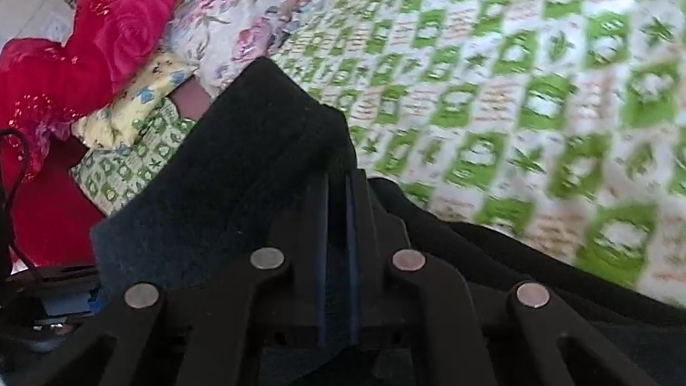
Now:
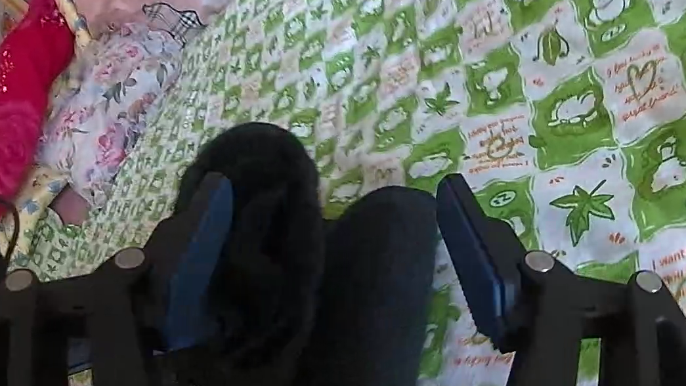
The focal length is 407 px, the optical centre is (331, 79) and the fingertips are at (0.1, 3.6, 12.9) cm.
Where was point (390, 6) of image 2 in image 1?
out of view
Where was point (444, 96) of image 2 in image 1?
out of view
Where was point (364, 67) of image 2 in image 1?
[647, 45]
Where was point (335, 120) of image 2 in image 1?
[602, 110]
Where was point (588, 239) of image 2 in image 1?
out of view
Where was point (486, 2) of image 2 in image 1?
out of view
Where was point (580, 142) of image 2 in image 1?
out of view
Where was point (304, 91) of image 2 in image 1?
[548, 48]
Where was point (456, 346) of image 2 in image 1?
out of view
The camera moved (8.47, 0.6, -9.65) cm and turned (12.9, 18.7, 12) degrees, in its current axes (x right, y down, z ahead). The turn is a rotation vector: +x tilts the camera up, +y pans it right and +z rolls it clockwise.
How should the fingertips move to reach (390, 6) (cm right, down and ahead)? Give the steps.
Match in image 1: out of view, so can't triangulate
Estimated depth ≈ 32.7 cm
Right of the camera ≈ 4.9 cm
Down from the camera ≈ -5.9 cm
From the fingertips = (right, down, depth) - fingertips = (4.9, -5.9, 32.7) - (0.1, 3.6, 12.9) = (4.8, -9.5, 19.8) cm
Between the fingers? no
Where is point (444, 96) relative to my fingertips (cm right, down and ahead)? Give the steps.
Match in image 1: out of view, so can't triangulate
Estimated depth ≈ 22.7 cm
Right of the camera ≈ 6.5 cm
Down from the camera ≈ 1.0 cm
From the fingertips = (right, down, depth) - fingertips = (6.5, 1.0, 22.7) - (0.1, 3.6, 12.9) = (6.4, -2.6, 9.8) cm
Between the fingers? no
